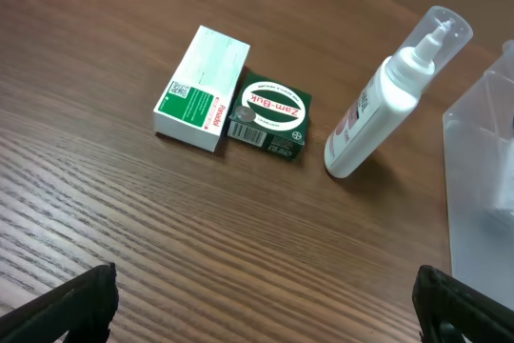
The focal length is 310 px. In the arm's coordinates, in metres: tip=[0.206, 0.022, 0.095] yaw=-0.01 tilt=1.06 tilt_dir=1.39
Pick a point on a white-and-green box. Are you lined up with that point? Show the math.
White-and-green box: at (193, 105)
Going straight down, the gripper lands at: (209, 325)
Offset right in the picture ≈ -0.032 m
Offset up in the picture ≈ 0.148 m
Picture right, in the arm's axes = (cos(yaw), sin(yaw)) = (cos(-0.01), sin(-0.01)) = (1.000, -0.010)
Picture up, in the arm's axes = (-sin(yaw), cos(yaw)) = (0.010, 1.000)
Move = offset right · picture right + offset up · picture up = -0.032 · (1.000, -0.010) + 0.148 · (0.010, 1.000) = (-0.031, 0.148) m
Goal = tip + move = (0.206, 0.022) + (-0.031, 0.148) = (0.175, 0.170) m
Length of the move = √((-0.031)² + 0.148²) = 0.151 m
Lined up (within 0.02 m)? 0.151 ≥ 0.02, so no
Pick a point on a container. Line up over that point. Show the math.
Container: at (508, 199)
Going straight down, the gripper lands at: (209, 325)
Offset right in the picture ≈ 0.205 m
Offset up in the picture ≈ 0.085 m
Picture right, in the arm's axes = (cos(yaw), sin(yaw)) = (cos(-0.01), sin(-0.01)) = (1.000, -0.010)
Picture up, in the arm's axes = (-sin(yaw), cos(yaw)) = (0.010, 1.000)
Move = offset right · picture right + offset up · picture up = 0.205 · (1.000, -0.010) + 0.085 · (0.010, 1.000) = (0.206, 0.083) m
Goal = tip + move = (0.206, 0.022) + (0.206, 0.083) = (0.412, 0.105) m
Length of the move = √(0.206² + 0.083²) = 0.222 m
Already lined up (within 0.02 m)? 0.222 ≥ 0.02, so no
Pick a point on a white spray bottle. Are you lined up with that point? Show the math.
White spray bottle: at (384, 105)
Going straight down, the gripper lands at: (209, 325)
Offset right in the picture ≈ 0.088 m
Offset up in the picture ≈ 0.124 m
Picture right, in the arm's axes = (cos(yaw), sin(yaw)) = (cos(-0.01), sin(-0.01)) = (1.000, -0.010)
Picture up, in the arm's axes = (-sin(yaw), cos(yaw)) = (0.010, 1.000)
Move = offset right · picture right + offset up · picture up = 0.088 · (1.000, -0.010) + 0.124 · (0.010, 1.000) = (0.089, 0.123) m
Goal = tip + move = (0.206, 0.022) + (0.089, 0.123) = (0.295, 0.145) m
Length of the move = √(0.089² + 0.123²) = 0.152 m
Lined up (within 0.02 m)? 0.152 ≥ 0.02, so no
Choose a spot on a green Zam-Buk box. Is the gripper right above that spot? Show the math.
Green Zam-Buk box: at (269, 113)
Going straight down, the gripper lands at: (209, 325)
Offset right in the picture ≈ 0.029 m
Offset up in the picture ≈ 0.157 m
Picture right, in the arm's axes = (cos(yaw), sin(yaw)) = (cos(-0.01), sin(-0.01)) = (1.000, -0.010)
Picture up, in the arm's axes = (-sin(yaw), cos(yaw)) = (0.010, 1.000)
Move = offset right · picture right + offset up · picture up = 0.029 · (1.000, -0.010) + 0.157 · (0.010, 1.000) = (0.031, 0.157) m
Goal = tip + move = (0.206, 0.022) + (0.031, 0.157) = (0.237, 0.179) m
Length of the move = √(0.031² + 0.157²) = 0.160 m
Lined up (within 0.02 m)? 0.160 ≥ 0.02, so no
